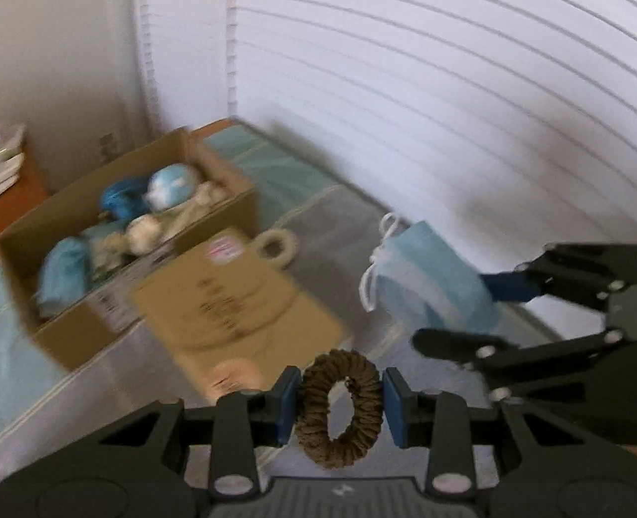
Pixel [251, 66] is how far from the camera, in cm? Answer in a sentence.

Pixel [251, 66] has a depth from the camera of 45.0 cm.

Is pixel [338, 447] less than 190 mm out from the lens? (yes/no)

yes

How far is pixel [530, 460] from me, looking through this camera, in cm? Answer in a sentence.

Pixel [530, 460] lies at roughly 5.5 cm from the camera.

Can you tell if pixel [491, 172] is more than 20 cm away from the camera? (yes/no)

yes

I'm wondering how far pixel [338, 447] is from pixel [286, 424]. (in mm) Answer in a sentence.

Between pixel [286, 424] and pixel [338, 447], the distance is 35 mm.

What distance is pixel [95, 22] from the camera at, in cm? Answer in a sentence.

From the viewpoint of this photo, pixel [95, 22] is 62.9 cm away.

